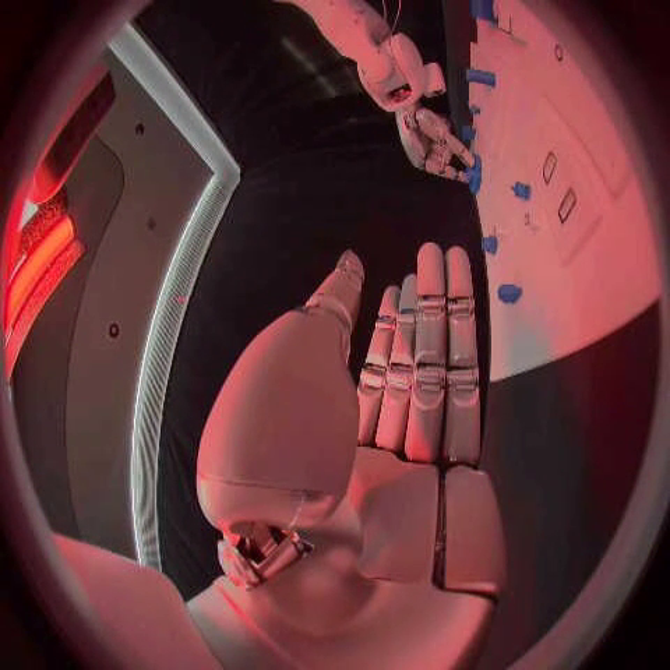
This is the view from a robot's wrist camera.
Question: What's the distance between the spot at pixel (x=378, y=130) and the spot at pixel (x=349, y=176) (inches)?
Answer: 15.7 in

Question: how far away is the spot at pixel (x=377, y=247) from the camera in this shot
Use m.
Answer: 0.790 m

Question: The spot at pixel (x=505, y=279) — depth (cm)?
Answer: 18.8 cm

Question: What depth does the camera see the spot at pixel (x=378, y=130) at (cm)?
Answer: 97.0 cm

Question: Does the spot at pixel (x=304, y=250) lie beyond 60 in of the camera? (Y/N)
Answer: N

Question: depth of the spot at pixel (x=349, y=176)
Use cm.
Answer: 96.8 cm

